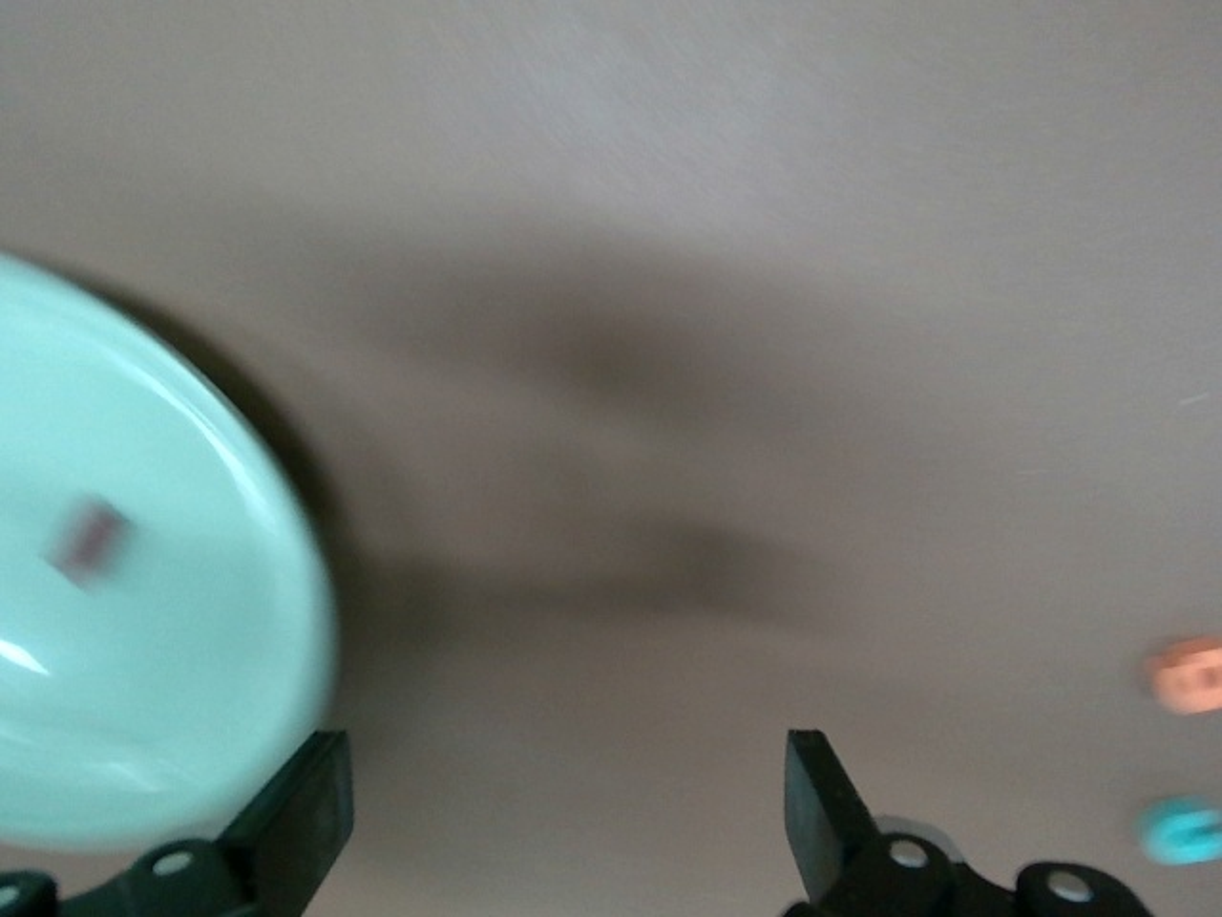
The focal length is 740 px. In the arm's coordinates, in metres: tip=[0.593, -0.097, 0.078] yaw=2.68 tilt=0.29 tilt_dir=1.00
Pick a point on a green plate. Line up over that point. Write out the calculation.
Green plate: pixel (134, 629)
Spot straight below the gripper: (592, 561)
Offset right in the picture ≈ -0.153 m
Offset up in the picture ≈ -0.019 m
Picture right, in the arm's axes = (cos(yaw), sin(yaw)) = (cos(2.68), sin(2.68)) = (-0.895, 0.445)
Picture up, in the arm's axes = (-sin(yaw), cos(yaw)) = (-0.445, -0.895)
Move = offset right × picture right + offset up × picture up = -0.153 × (-0.895, 0.445) + (-0.019) × (-0.445, -0.895) = (0.145, -0.051) m
New position = tip + move = (0.593, -0.097) + (0.145, -0.051) = (0.738, -0.148) m
Distance to move = √(0.145² + (-0.051)²) = 0.154 m
Lined up already (within 0.02 m)? 0.154 ≥ 0.02, so no
